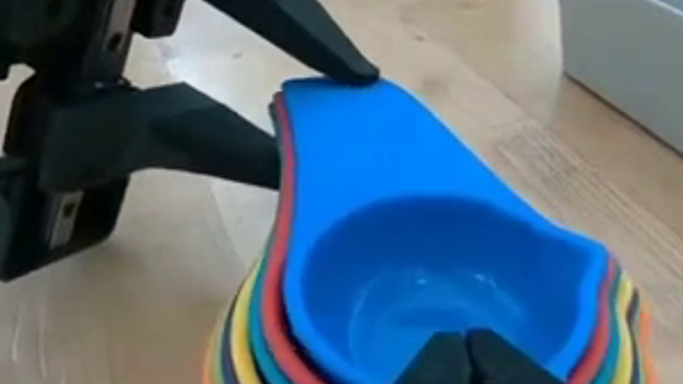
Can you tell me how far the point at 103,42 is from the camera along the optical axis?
207mm

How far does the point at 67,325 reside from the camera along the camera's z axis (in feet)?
0.665

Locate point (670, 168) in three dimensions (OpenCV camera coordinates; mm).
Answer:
(114, -8, 251)

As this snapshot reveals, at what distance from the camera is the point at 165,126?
0.706 ft

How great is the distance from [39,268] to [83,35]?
0.230 ft

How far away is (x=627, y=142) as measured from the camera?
10.71 inches

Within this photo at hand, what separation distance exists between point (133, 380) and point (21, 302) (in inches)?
1.91

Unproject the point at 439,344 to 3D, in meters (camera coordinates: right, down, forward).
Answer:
(0.014, 0.021, 0.100)

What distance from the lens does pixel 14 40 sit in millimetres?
188

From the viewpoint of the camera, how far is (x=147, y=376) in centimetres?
18.7

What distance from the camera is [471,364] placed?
0.301 ft

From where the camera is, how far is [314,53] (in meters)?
0.185

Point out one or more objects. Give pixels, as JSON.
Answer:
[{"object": "nested measuring cups", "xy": [419, 328]}]

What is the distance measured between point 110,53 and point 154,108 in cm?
1.9
